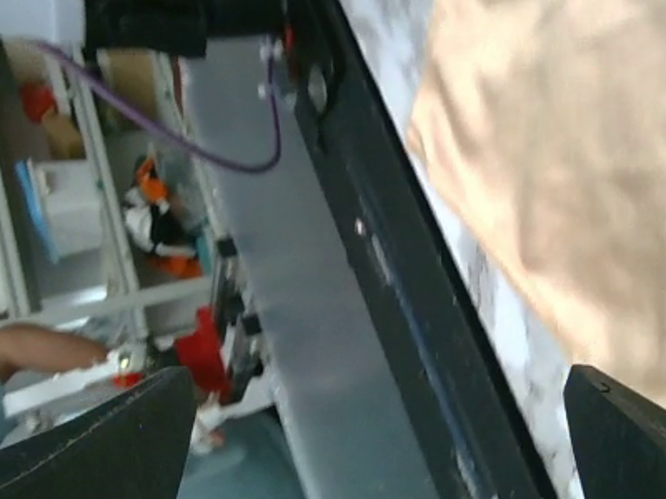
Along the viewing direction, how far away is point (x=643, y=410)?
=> 10.5 centimetres.
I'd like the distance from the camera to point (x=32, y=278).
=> 222.7 centimetres.
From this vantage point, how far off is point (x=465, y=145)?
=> 31.4 centimetres.
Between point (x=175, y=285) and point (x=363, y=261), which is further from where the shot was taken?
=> Point (x=175, y=285).
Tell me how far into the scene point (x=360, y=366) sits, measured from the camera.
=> 52.9 centimetres.
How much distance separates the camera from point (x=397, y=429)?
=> 47.9 centimetres.
